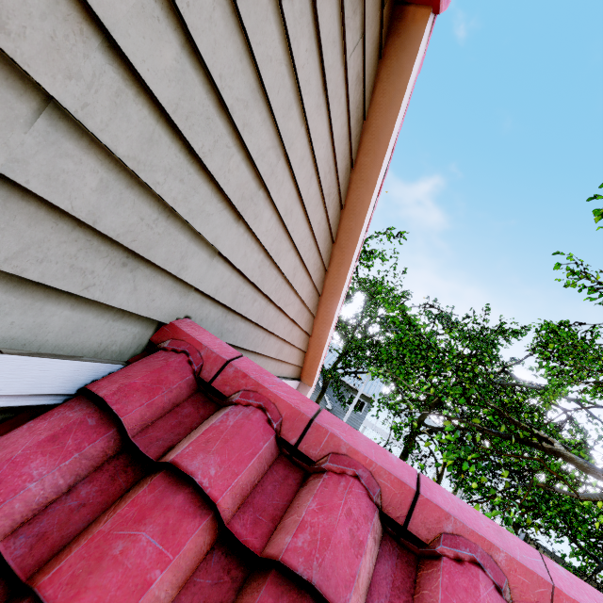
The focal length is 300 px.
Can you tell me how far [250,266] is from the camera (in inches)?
84.4

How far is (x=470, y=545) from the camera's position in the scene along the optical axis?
1.14 meters

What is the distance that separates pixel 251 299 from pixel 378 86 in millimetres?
2025

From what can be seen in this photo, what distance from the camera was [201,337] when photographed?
1657mm

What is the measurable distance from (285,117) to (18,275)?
147 centimetres

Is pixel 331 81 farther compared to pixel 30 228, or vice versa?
pixel 331 81

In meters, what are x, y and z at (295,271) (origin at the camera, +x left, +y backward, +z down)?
(0.06, -2.92, -0.29)

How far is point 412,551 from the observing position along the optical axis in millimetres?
1162

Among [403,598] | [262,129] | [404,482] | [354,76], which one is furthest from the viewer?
[354,76]

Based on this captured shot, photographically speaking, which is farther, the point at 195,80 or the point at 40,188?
the point at 195,80

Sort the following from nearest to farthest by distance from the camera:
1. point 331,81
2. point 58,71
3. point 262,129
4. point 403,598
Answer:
point 58,71 → point 403,598 → point 262,129 → point 331,81

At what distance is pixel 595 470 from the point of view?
15.5 ft

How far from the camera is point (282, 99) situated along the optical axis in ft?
5.30

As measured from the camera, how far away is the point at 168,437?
126 cm

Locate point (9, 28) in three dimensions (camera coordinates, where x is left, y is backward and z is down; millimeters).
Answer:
(683, -707, -639)

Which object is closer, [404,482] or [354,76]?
[404,482]

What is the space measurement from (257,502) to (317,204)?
86.9 inches

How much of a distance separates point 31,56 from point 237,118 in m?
0.80

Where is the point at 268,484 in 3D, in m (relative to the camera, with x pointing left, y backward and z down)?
(0.13, -1.22, 0.74)

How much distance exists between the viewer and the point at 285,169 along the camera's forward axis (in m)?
1.97

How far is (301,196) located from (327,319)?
2.27 meters

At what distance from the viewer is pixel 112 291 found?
4.19 feet

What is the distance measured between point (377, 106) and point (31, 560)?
325 centimetres
